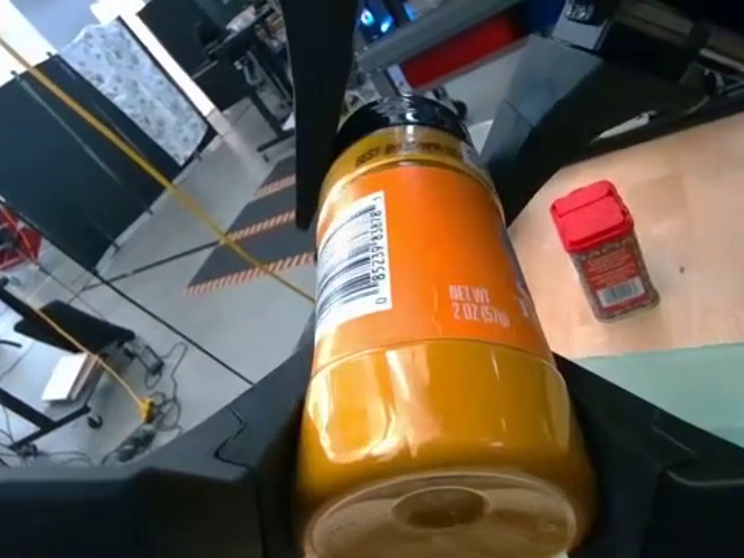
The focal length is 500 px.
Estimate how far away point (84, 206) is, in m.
4.485
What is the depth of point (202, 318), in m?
2.822
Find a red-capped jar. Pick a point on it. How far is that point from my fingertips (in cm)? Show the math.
Where the fingertips would meet: pixel (430, 371), depth ~ 11.0 cm
Red-capped jar: pixel (602, 247), depth ~ 34.2 cm
Ahead = object depth - fingertip depth = 34.2 - 11.0 = 23.2 cm
Right of the fingertips ~ 13.9 cm
Down from the fingertips ~ -4.4 cm
Straight-line distance = sqrt(ahead**2 + right**2 + down**2) = sqrt(23.2**2 + 13.9**2 + (-4.4)**2) = 27.4 cm
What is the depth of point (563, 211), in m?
0.373
